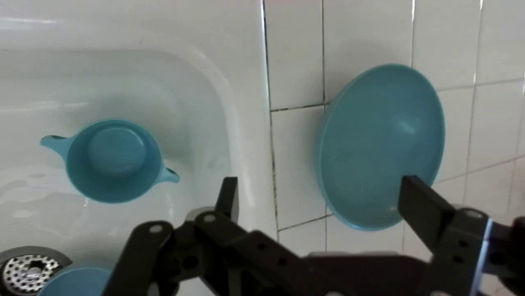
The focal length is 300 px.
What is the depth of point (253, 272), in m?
0.085
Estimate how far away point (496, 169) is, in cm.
42.1
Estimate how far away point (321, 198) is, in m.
0.301
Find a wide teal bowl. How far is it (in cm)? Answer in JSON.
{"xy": [382, 134], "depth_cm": 29.7}
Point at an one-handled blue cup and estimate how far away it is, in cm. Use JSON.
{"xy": [112, 156], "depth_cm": 38.4}
